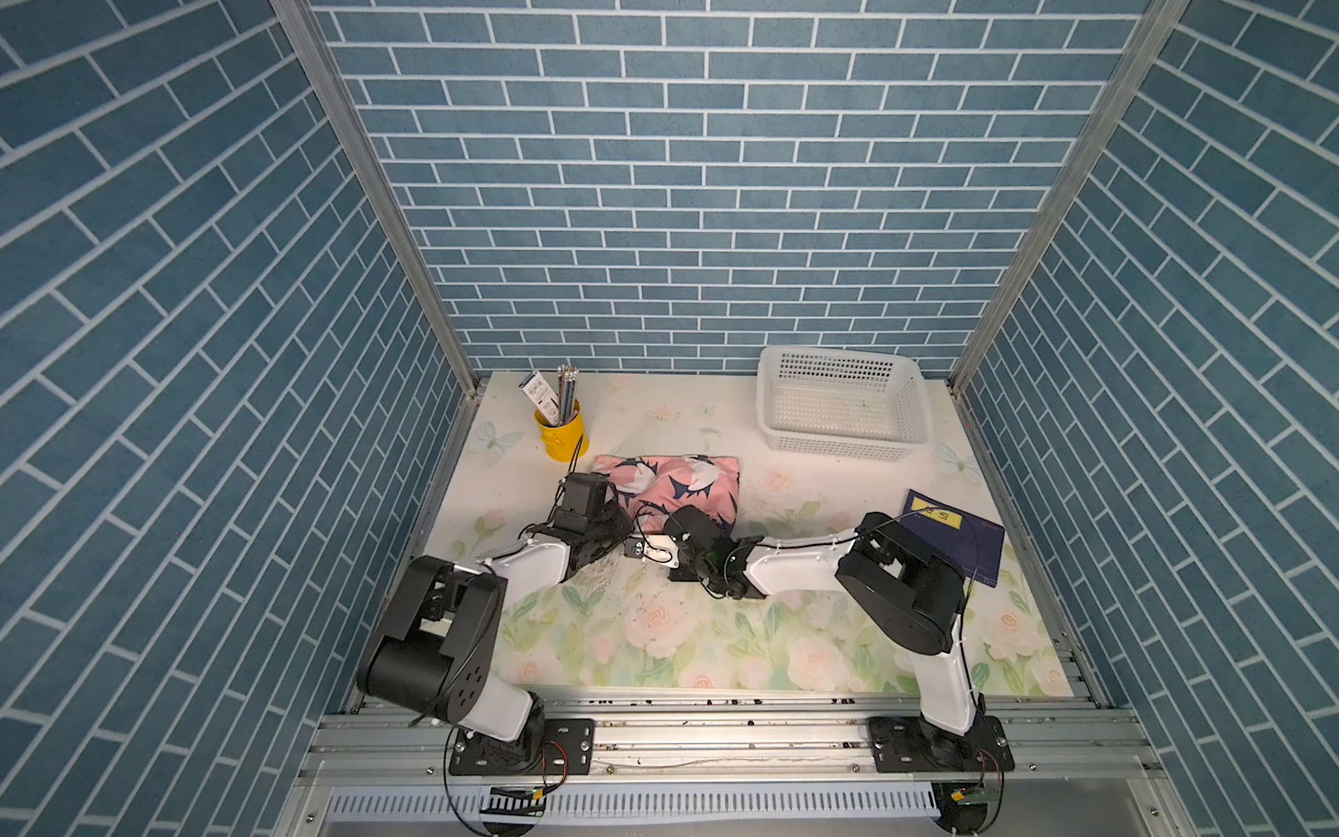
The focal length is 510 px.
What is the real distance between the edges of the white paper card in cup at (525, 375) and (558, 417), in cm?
10.9
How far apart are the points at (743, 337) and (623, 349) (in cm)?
27.7
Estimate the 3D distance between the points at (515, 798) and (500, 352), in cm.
87.6
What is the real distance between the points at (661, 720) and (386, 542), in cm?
57.9
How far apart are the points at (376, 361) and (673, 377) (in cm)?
61.1
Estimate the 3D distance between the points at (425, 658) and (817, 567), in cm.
39.5
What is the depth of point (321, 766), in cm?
73.5
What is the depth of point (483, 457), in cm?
109.2
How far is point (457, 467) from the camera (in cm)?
107.3
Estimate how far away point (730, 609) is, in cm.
88.4
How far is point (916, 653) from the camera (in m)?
0.525
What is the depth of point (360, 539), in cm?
86.8
